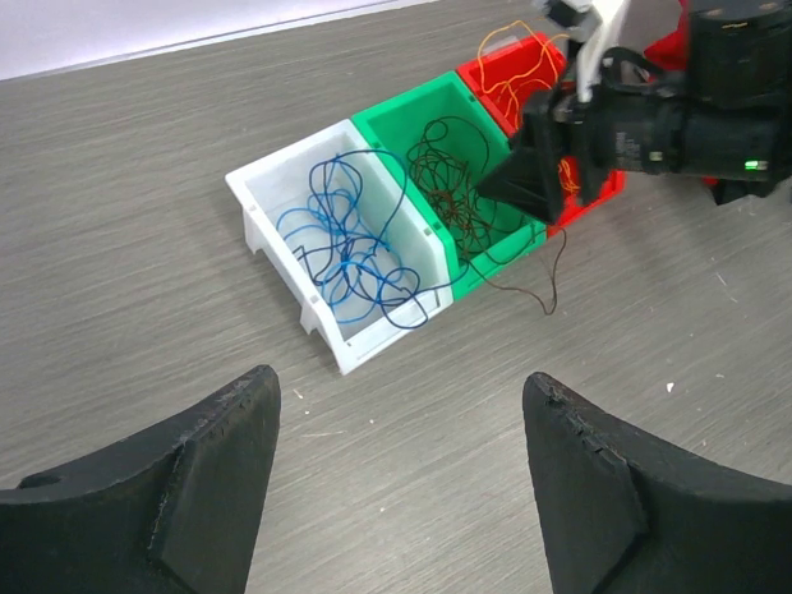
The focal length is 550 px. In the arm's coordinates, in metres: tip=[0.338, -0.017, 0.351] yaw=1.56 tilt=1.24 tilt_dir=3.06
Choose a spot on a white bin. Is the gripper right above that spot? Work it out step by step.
White bin: at (270, 184)
Where the gripper would land: (320, 472)
Gap right in the image ≈ -0.058 m
Gap up in the image ≈ 0.227 m
Image right, in the arm's axes = (cos(yaw), sin(yaw)) = (cos(1.56), sin(1.56)) = (0.011, 1.000)
Image up, in the arm's axes = (-sin(yaw), cos(yaw)) = (-1.000, 0.011)
Move = gap right · image right + gap up · image up = -0.058 · (0.011, 1.000) + 0.227 · (-1.000, 0.011) = (-0.228, -0.056) m
Target = tip + move = (0.338, -0.017) + (-0.228, -0.056) = (0.110, -0.073) m
Distance to move = √((-0.228)² + (-0.056)²) = 0.235 m
Lined up (within 0.02 m)? 0.235 ≥ 0.02, so no
